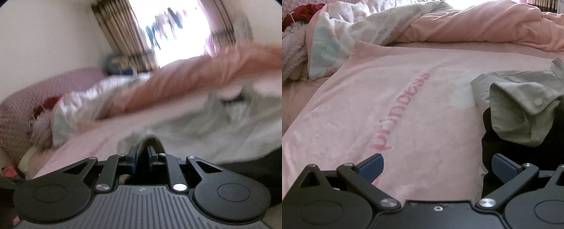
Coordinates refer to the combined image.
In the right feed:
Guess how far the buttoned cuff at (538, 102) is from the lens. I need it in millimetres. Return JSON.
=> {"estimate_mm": 162}
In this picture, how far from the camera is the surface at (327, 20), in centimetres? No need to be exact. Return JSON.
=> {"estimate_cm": 50}
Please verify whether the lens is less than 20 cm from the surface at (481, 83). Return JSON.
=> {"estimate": false}
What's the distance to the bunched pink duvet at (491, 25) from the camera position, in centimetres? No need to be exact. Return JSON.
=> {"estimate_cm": 51}
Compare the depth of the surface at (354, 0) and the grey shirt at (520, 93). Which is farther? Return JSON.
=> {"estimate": "surface at (354, 0)"}
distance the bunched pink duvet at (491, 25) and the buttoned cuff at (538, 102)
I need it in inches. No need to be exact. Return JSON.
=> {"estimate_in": 19}
